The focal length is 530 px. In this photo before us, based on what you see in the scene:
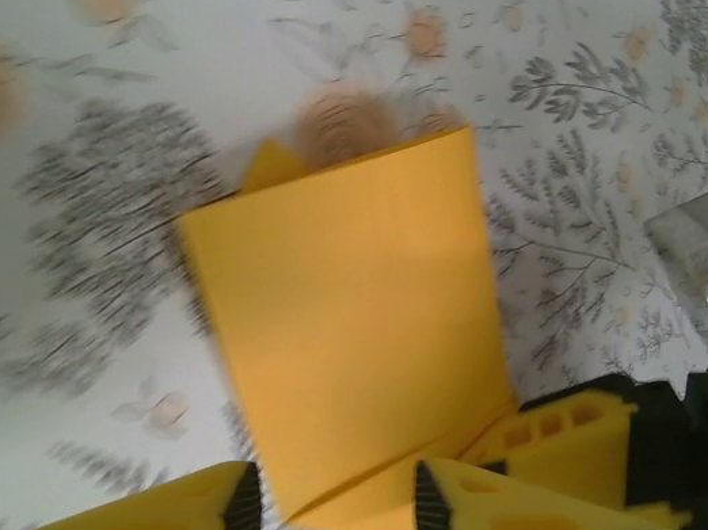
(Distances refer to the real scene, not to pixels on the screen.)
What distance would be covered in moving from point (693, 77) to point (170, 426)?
0.320 metres

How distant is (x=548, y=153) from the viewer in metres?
0.226

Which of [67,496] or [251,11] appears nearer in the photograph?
[67,496]

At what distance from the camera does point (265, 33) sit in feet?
0.491

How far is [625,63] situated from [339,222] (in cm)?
19.2

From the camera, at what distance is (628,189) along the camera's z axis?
0.867 feet

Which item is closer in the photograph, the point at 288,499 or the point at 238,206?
the point at 238,206

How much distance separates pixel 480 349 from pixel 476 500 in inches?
4.60

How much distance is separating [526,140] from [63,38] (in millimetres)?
168

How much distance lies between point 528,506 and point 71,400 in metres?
0.104

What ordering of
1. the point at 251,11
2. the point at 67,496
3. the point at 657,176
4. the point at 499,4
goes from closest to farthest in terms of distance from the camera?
the point at 67,496, the point at 251,11, the point at 499,4, the point at 657,176

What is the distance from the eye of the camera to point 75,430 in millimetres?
122

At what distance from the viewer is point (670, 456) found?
15.9 cm

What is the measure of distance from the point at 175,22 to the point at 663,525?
0.577 feet

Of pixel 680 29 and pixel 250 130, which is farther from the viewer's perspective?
pixel 680 29

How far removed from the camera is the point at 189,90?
0.450 ft

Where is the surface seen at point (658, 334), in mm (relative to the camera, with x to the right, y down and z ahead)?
(163, 37, 288)

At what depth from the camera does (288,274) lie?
0.144m

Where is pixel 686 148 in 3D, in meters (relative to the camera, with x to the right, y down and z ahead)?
(0.181, -0.063, 0.298)

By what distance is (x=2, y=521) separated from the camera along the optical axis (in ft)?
0.370

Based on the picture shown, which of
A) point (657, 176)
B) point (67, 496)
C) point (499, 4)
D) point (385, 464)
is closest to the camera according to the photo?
point (67, 496)

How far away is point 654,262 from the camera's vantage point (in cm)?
28.2

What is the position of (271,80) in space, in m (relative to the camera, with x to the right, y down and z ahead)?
(-0.023, -0.052, 0.151)
